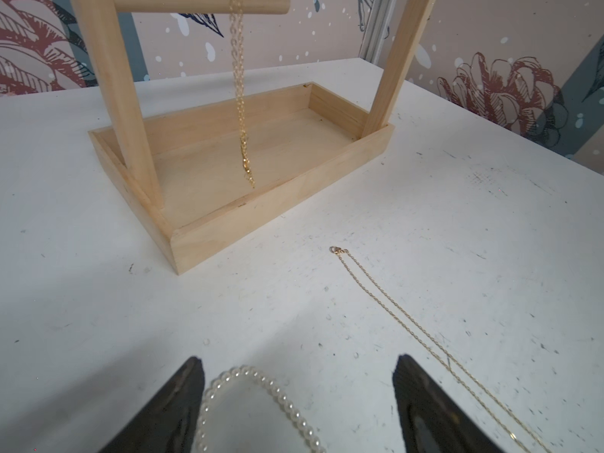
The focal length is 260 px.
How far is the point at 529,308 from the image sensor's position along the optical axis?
0.745 feet

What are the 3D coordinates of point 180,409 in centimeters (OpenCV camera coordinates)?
(-3.6, 5.1, 7.7)

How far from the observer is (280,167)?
0.29 meters

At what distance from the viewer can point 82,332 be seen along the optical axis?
0.511 feet

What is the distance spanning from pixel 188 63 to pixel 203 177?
0.30m

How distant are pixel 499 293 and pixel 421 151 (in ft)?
0.73

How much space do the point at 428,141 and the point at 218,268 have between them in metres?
0.38

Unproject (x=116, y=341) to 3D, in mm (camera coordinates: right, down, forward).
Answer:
(-113, 66, 156)

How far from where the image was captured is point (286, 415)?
5.79 inches

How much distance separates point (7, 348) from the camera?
0.14 metres

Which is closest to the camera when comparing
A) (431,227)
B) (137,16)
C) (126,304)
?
(126,304)

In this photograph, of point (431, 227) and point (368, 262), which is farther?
point (431, 227)

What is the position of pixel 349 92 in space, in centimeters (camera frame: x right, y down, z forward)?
(9.1, -24.4, 49.3)

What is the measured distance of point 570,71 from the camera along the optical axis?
0.46 meters

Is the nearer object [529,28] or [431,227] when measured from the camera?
[431,227]

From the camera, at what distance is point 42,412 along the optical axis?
13.0 centimetres

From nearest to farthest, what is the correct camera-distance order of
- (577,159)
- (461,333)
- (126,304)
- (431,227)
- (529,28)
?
(126,304)
(461,333)
(431,227)
(529,28)
(577,159)

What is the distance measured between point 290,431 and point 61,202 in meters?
0.24

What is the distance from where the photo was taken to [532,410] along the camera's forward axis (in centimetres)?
17.2

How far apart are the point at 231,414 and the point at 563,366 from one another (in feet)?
0.79

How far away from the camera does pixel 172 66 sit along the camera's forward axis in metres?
0.43

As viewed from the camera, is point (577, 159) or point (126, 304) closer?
point (126, 304)

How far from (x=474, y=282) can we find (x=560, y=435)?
10.2 centimetres
